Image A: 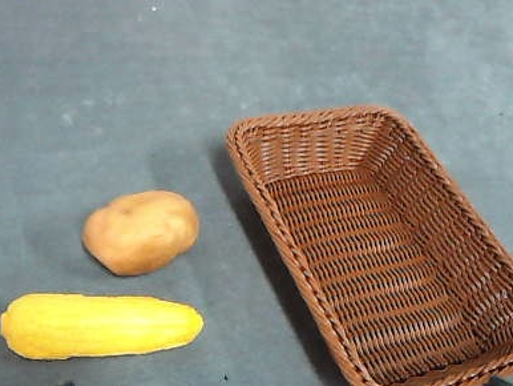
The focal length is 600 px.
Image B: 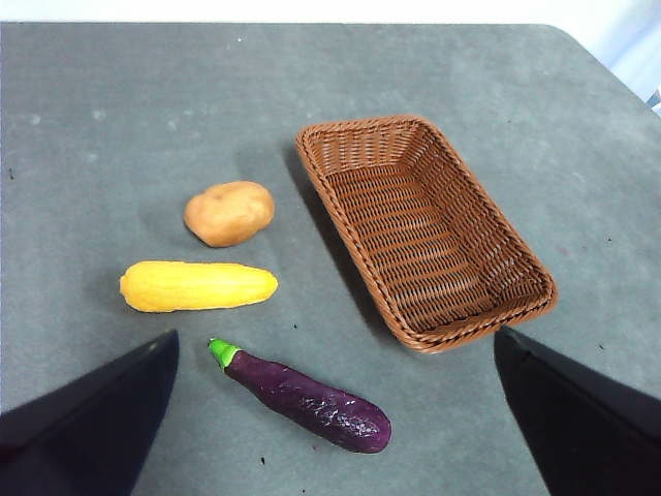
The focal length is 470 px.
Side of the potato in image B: left.
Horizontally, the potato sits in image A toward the left.
